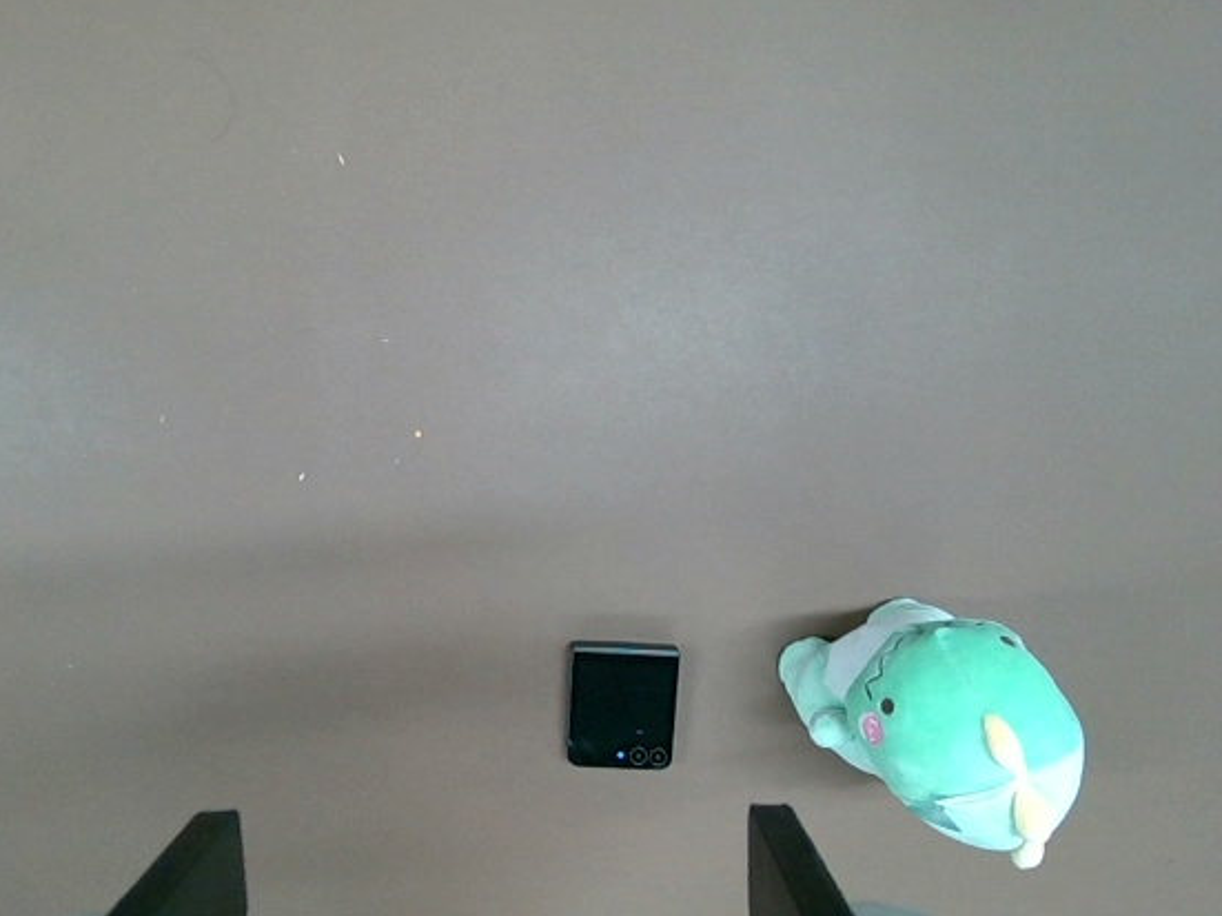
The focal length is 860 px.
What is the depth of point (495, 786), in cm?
58.7
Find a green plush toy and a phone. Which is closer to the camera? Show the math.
Green plush toy: at (930, 697), depth ≈ 40.9 cm
Phone: at (619, 684), depth ≈ 56.9 cm
Depths: 40.9 < 56.9
Closer: green plush toy
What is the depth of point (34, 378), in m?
0.554
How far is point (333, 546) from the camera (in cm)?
56.7
